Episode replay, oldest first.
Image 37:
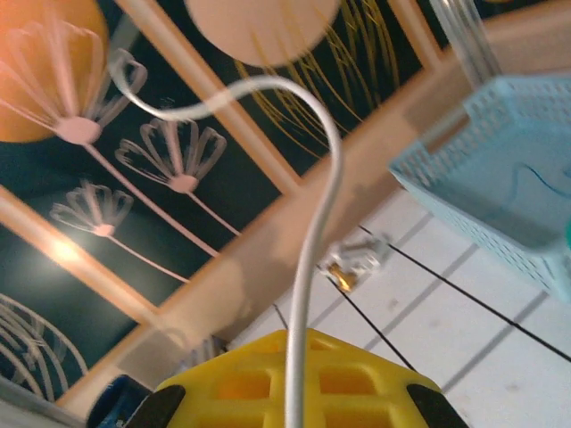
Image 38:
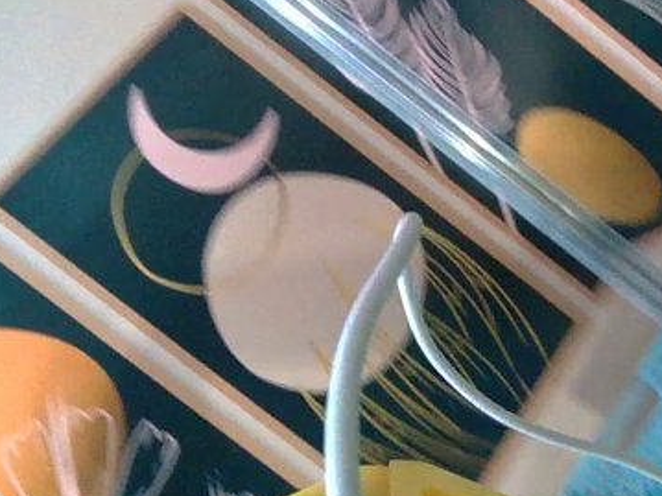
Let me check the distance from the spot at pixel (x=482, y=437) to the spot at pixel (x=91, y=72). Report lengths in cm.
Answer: I get 60.7 centimeters.
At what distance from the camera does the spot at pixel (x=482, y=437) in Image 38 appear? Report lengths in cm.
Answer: That's 82.6 centimeters.
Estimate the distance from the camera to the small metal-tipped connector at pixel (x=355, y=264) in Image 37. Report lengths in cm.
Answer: I'd estimate 52.3 centimeters.
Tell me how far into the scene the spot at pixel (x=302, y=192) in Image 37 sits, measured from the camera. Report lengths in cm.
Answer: About 64.9 centimeters from the camera.
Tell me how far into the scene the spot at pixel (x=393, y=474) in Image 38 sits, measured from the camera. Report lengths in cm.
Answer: Somewhere near 8.5 centimeters.
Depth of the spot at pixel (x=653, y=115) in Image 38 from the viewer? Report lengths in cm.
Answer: Somewhere near 67.8 centimeters.
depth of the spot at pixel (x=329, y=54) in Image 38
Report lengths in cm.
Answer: Roughly 88.8 centimeters.
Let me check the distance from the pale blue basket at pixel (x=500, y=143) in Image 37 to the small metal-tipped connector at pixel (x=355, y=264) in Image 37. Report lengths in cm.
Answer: Around 28.3 centimeters.
